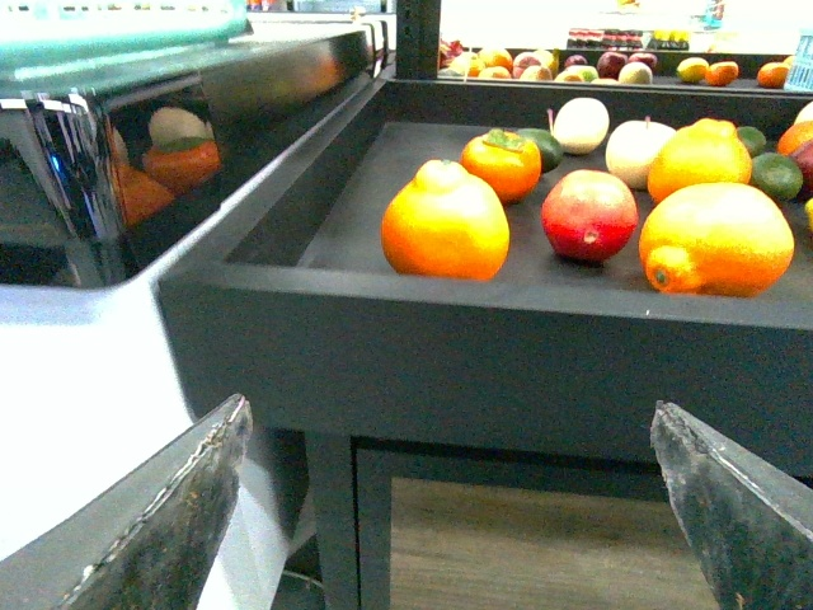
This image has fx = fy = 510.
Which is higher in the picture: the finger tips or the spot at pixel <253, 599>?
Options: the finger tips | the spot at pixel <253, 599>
the finger tips
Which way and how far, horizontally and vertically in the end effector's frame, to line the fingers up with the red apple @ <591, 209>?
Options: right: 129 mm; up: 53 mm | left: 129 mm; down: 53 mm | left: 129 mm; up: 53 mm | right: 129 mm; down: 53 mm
right: 129 mm; down: 53 mm
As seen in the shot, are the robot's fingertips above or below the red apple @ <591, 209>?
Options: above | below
below
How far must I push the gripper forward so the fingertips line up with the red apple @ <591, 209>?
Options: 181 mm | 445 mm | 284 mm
284 mm
